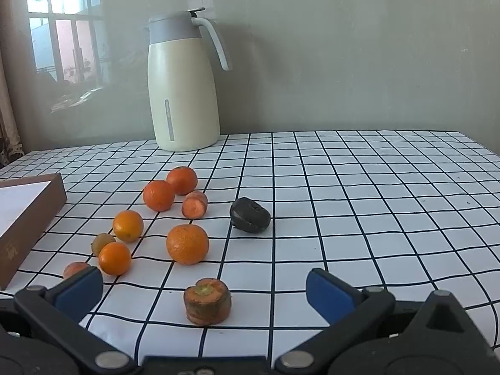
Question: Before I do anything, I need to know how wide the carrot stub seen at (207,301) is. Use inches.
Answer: About 1.3 inches, judging by the image.

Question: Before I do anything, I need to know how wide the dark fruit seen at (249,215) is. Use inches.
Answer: About 1.7 inches, judging by the image.

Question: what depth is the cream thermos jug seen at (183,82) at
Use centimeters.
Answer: That's 55.6 centimeters.

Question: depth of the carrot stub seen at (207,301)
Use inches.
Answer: 8.4 inches, roughly.

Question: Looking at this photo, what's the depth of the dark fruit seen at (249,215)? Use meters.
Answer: It's roughly 0.316 meters from the lens.

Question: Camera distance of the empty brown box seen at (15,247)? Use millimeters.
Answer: Estimated at 304 millimeters.

